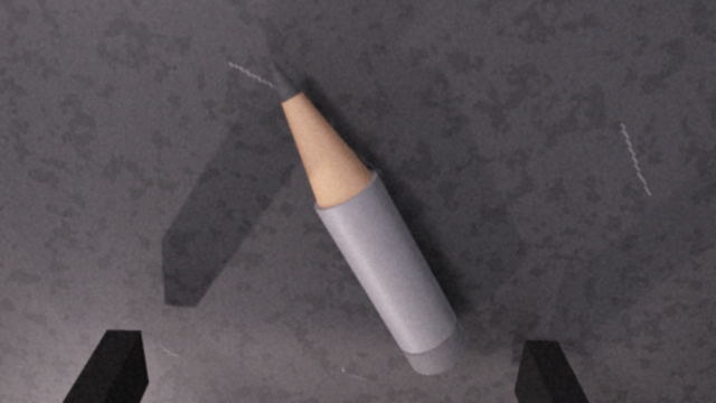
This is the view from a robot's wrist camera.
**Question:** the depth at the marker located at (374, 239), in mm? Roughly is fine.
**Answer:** 129 mm

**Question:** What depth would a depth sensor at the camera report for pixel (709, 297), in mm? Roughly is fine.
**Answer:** 153 mm

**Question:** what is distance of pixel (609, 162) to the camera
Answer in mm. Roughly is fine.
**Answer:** 138 mm

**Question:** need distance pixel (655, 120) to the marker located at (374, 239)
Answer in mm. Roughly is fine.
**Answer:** 74 mm

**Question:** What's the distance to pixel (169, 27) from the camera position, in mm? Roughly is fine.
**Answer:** 128 mm

